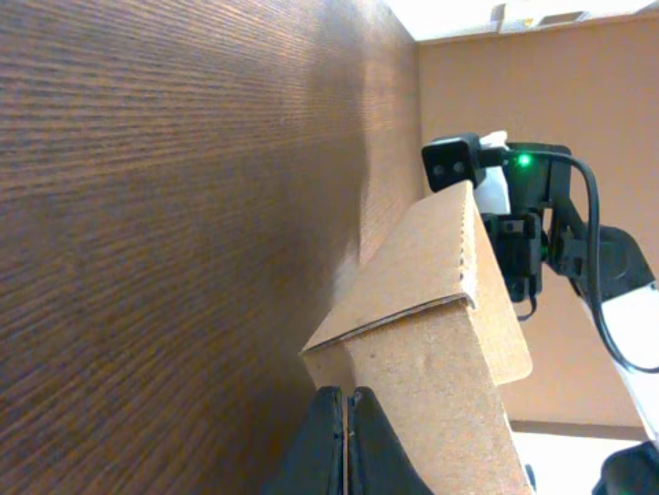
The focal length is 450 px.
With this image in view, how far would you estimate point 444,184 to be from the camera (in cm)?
36.5

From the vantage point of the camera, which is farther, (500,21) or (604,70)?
(604,70)

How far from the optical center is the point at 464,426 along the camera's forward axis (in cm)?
9.5

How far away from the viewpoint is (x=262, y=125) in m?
0.22

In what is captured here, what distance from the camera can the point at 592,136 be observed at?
2.475ft

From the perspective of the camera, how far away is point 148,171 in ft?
0.47

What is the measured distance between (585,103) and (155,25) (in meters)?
0.80

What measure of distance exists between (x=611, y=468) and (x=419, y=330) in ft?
1.62

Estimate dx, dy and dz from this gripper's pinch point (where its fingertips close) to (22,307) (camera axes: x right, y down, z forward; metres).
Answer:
(-0.073, -0.021, 0.008)

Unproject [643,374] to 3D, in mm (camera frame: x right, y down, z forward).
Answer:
(279, 113, 379)

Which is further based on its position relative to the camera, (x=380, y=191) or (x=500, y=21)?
(x=500, y=21)

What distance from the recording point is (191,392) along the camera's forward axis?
0.16 m

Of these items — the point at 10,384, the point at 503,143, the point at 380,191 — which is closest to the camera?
the point at 10,384

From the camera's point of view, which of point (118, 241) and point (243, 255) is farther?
point (243, 255)

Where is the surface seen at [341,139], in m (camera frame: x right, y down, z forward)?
(0.009, -0.082, 0.341)

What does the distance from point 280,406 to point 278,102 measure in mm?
157

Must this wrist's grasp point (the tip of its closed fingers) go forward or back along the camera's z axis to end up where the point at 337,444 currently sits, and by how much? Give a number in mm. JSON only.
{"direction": "back", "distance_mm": 21}

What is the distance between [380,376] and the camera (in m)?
0.10

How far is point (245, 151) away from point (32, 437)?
0.13 metres

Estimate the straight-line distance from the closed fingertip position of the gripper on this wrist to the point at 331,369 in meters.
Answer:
0.009

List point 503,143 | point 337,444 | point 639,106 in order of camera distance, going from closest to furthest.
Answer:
point 337,444, point 503,143, point 639,106

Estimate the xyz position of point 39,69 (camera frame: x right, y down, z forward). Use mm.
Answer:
(-69, -42, 108)

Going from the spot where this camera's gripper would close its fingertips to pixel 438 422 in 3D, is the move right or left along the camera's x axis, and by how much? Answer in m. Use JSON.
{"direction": "right", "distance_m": 0.020}

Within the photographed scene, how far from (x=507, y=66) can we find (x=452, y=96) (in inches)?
4.16

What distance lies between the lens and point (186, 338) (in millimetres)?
157

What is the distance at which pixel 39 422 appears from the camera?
105 millimetres

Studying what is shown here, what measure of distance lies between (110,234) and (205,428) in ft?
0.27
